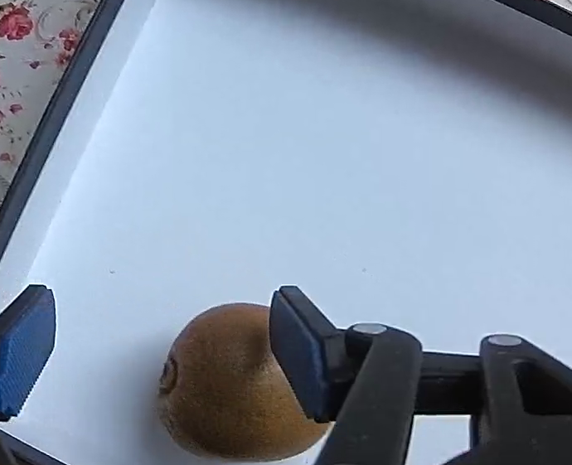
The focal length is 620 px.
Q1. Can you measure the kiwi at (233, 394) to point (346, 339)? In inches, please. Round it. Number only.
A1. 2

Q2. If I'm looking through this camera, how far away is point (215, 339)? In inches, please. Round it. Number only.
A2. 7

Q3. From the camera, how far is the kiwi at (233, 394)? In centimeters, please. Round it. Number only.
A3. 16

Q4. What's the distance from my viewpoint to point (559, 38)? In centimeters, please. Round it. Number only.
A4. 21

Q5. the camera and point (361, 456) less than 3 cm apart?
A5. no

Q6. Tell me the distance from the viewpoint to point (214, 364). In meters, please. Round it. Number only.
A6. 0.16

